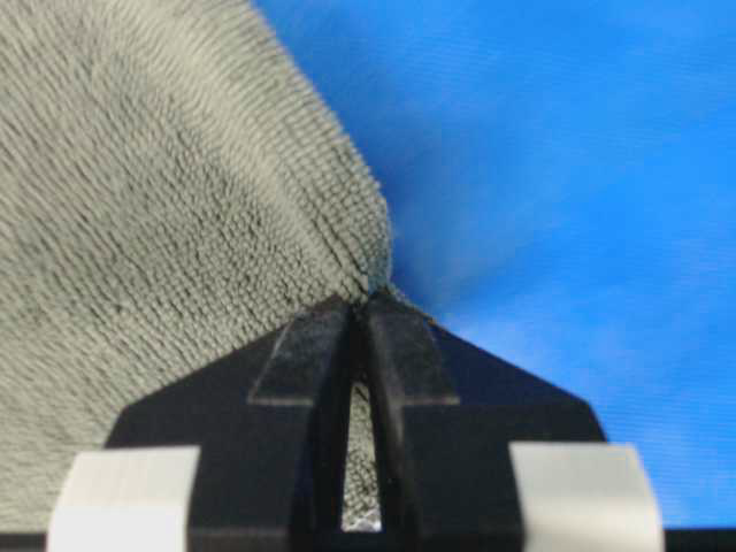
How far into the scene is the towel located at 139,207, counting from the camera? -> 16.8 centimetres.
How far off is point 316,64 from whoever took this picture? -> 15.4 centimetres.
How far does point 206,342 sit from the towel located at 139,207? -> 3.4 centimetres.
